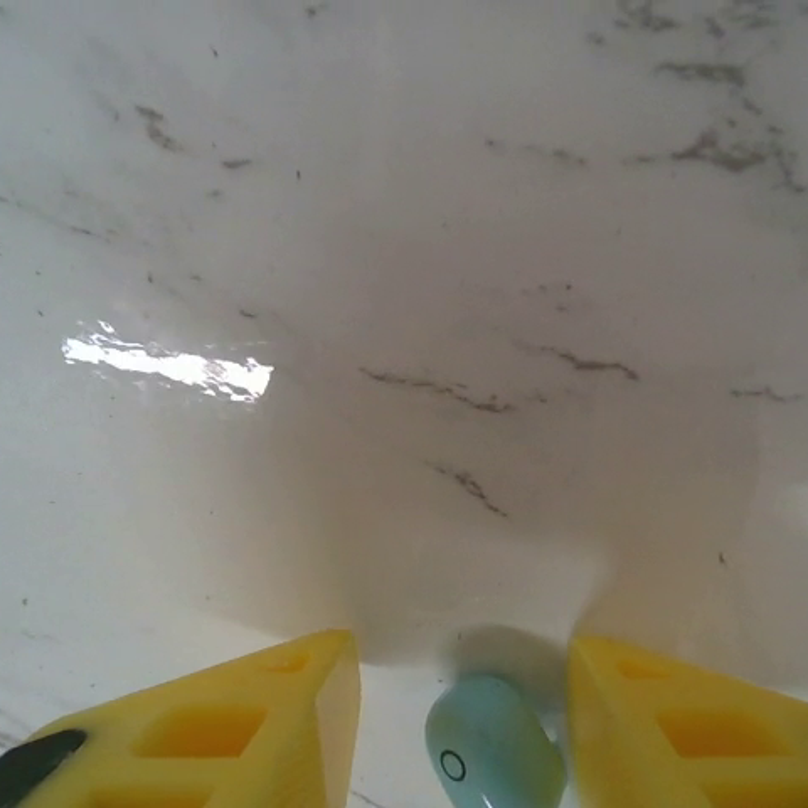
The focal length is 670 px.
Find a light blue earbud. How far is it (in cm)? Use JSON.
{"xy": [495, 758], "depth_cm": 8.5}
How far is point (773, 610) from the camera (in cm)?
8.4
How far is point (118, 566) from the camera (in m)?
0.092
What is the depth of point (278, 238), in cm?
6.7
